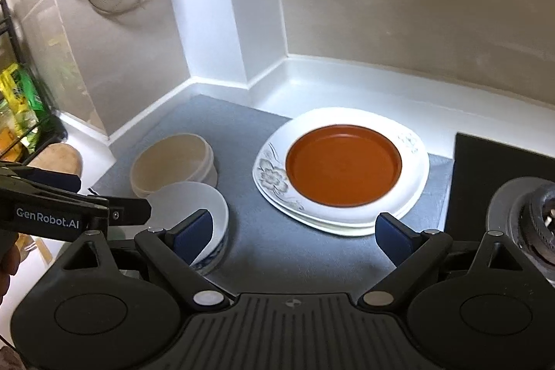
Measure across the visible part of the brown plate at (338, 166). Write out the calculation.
Physical span ~ 14.7 cm
Opposite edges: (286, 166), (401, 166)
Span in the image = 401 - 286 = 115 px
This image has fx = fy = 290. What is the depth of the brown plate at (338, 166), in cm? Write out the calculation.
Depth = focal length * physical span / span in the image = 290 * 14.7 / 115 = 37.1 cm
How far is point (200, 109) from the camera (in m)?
0.52
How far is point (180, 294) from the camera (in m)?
0.06
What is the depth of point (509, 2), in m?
0.32
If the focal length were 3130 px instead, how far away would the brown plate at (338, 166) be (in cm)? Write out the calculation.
Depth = focal length * physical span / span in the image = 3130 * 14.7 / 115 = 400.1 cm
